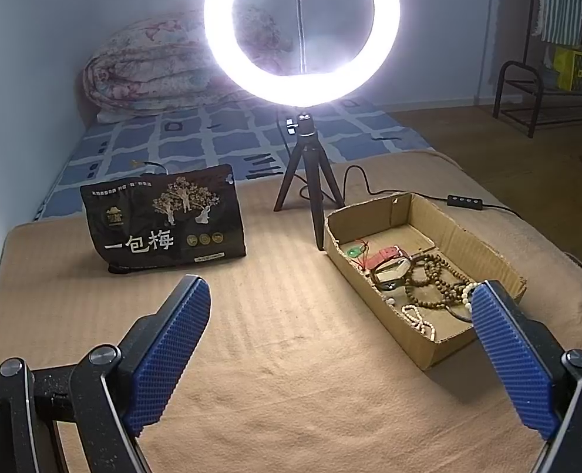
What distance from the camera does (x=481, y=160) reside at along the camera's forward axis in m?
1.428

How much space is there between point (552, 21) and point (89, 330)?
91.55 inches

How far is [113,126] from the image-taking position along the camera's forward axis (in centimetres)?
108.8

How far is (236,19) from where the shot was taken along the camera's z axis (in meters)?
0.398

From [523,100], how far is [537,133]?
59.8cm

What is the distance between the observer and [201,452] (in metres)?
0.319

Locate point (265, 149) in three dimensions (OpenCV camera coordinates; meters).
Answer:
(-0.065, -0.214, 0.884)

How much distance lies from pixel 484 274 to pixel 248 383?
33.9cm

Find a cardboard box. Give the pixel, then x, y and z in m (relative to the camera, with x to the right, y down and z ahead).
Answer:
(448, 348), at (0.165, 0.126, 0.353)

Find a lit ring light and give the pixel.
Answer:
[301,13]

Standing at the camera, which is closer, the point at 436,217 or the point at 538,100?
the point at 436,217

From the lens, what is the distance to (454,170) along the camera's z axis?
0.731 metres

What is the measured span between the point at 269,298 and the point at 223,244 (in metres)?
0.109

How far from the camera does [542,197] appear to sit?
1175 millimetres

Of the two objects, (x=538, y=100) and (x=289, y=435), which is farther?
(x=538, y=100)

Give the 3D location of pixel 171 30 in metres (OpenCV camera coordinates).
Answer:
(-0.412, -0.649, 0.999)

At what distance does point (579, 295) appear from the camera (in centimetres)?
41.6

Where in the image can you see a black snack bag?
(166,224)

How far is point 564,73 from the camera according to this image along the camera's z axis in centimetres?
156.4

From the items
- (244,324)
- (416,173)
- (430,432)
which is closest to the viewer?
(430,432)
